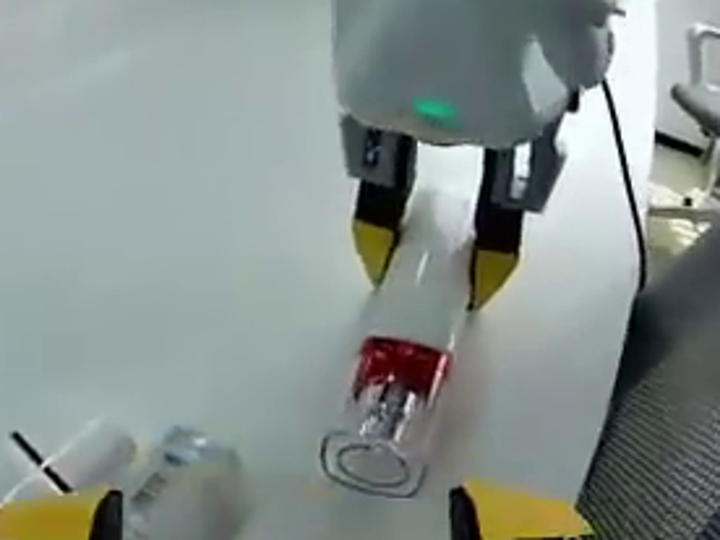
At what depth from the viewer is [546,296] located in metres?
0.296

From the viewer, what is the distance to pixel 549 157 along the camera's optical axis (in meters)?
0.215

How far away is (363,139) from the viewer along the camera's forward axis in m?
0.235

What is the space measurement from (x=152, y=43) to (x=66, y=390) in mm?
549

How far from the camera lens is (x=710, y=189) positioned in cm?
168.4

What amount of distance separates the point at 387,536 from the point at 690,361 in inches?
6.90

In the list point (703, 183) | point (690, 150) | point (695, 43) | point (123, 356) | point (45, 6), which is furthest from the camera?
point (690, 150)

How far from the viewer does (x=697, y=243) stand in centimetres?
27.5

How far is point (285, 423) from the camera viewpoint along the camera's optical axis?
0.746 feet

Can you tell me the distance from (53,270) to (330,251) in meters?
0.167

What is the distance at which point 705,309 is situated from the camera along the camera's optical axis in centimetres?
25.4

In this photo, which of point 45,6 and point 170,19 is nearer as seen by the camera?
point 170,19

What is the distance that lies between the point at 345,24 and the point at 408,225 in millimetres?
133

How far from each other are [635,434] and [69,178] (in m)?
0.405

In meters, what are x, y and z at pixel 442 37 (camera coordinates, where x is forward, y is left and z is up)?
(0.133, -0.023, 0.059)

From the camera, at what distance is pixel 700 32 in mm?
1296

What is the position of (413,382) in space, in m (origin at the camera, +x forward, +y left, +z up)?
(0.214, -0.022, -0.044)

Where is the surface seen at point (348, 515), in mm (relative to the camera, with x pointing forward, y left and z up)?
(197, 2, -94)

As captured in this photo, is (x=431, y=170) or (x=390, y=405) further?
(x=431, y=170)

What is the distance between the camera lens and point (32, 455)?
6.64 inches

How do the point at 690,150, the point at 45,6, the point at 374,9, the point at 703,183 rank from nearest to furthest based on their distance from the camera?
the point at 374,9 → the point at 45,6 → the point at 703,183 → the point at 690,150

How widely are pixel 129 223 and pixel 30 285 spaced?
0.079m
